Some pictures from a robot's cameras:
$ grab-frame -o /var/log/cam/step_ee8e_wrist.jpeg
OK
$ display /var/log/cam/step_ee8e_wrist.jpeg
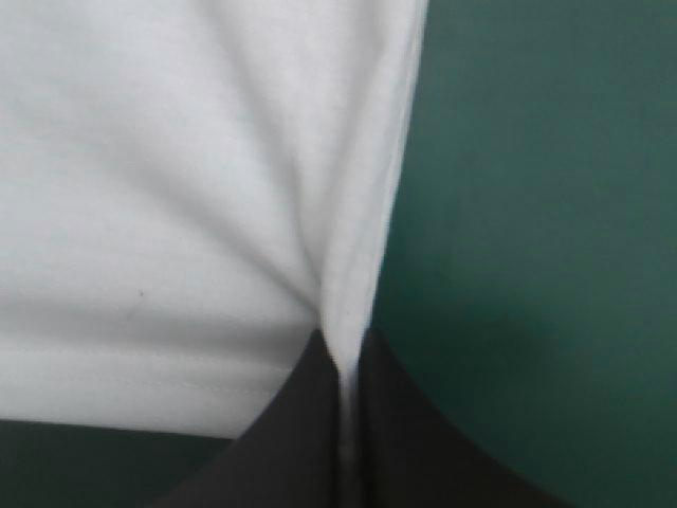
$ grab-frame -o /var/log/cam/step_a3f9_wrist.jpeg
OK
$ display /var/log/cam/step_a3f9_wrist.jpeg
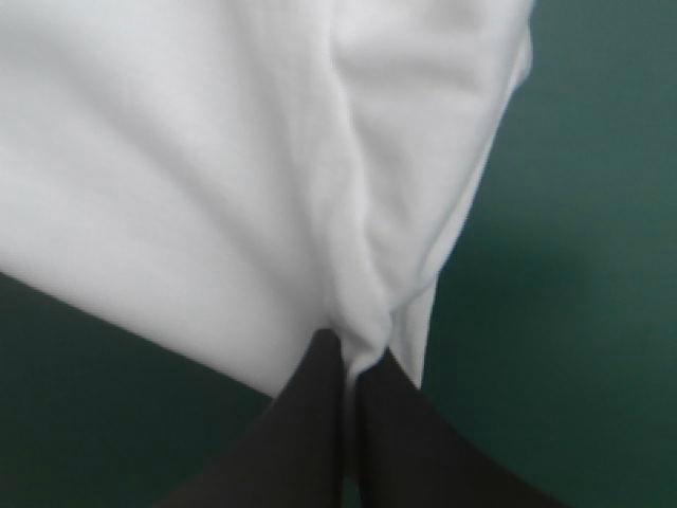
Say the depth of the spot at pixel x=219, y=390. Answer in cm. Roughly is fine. Maybe 16cm.
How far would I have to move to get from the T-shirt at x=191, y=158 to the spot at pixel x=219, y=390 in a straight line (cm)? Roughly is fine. Straight line: 7cm.
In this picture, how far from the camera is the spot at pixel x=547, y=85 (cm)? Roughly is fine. Maybe 13cm.
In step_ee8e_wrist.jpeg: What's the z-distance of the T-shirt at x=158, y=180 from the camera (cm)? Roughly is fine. Looks like 14cm.
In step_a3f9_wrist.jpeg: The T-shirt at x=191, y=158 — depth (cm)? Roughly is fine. 14cm.
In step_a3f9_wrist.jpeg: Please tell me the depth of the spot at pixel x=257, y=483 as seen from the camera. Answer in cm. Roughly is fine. Its depth is about 6cm.
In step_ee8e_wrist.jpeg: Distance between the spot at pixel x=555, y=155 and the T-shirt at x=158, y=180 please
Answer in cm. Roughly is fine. The distance is about 11cm.
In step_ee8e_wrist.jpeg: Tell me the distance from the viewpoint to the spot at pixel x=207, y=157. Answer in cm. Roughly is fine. 14cm or so.
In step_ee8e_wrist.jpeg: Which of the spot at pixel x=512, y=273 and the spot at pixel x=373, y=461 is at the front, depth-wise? The spot at pixel x=373, y=461.
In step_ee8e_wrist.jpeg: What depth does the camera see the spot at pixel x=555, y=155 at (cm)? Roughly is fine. Roughly 14cm from the viewpoint.
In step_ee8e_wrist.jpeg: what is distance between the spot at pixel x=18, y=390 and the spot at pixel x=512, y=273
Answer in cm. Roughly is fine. Somewhere around 14cm.
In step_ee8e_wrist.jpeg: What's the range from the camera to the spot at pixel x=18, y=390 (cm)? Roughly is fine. 15cm or so.
